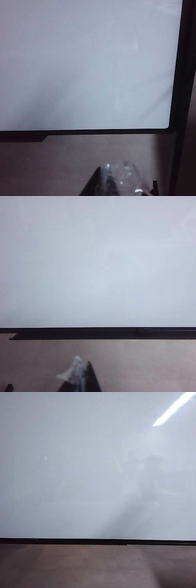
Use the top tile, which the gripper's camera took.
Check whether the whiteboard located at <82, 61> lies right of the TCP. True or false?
false
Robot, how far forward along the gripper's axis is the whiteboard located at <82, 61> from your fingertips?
About 0.298 m, forward only.
